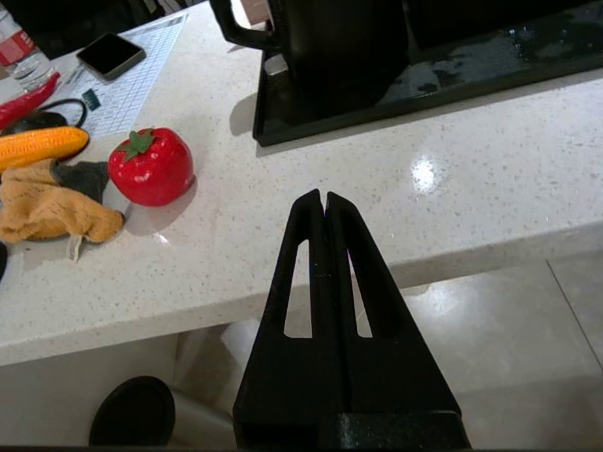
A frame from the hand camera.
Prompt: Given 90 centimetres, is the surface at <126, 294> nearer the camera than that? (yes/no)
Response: Yes.

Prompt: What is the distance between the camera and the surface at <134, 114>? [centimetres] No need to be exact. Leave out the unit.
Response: 58

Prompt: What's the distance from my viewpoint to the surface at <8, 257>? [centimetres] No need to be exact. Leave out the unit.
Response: 47

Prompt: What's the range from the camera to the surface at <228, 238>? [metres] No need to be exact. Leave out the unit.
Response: 0.39

